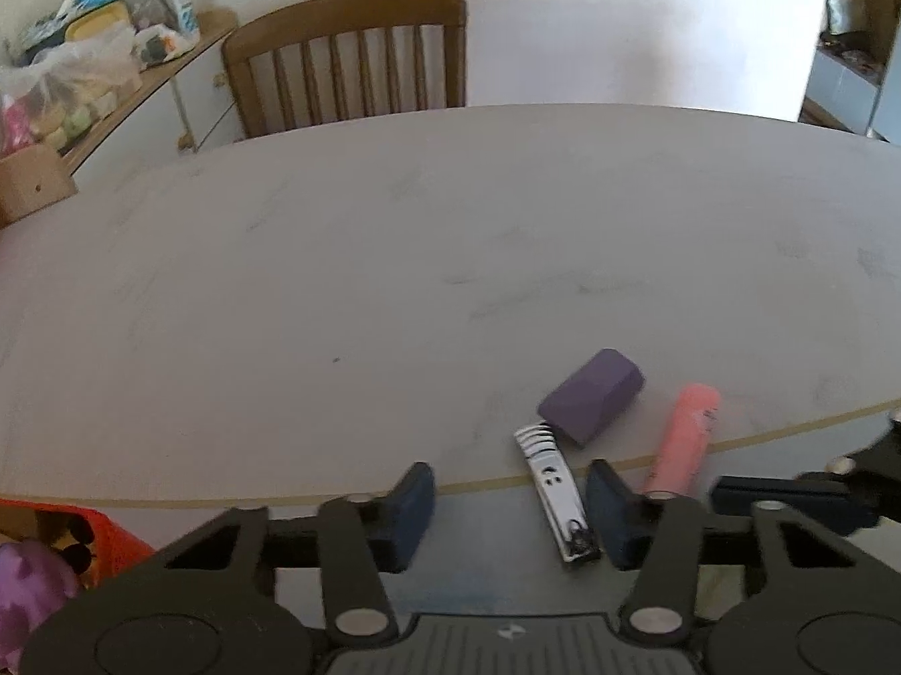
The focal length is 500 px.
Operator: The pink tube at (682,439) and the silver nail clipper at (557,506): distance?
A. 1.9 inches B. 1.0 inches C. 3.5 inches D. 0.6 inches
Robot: A. 1.9 inches
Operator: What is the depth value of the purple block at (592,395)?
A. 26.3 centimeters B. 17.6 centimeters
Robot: B. 17.6 centimeters
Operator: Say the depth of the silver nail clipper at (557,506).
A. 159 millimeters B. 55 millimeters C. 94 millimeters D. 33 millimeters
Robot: A. 159 millimeters
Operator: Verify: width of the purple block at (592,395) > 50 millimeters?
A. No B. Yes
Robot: A. No
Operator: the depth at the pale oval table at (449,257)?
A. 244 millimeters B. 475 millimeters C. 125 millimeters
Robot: A. 244 millimeters
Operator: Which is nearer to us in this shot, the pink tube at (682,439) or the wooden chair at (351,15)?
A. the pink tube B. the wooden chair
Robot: A. the pink tube
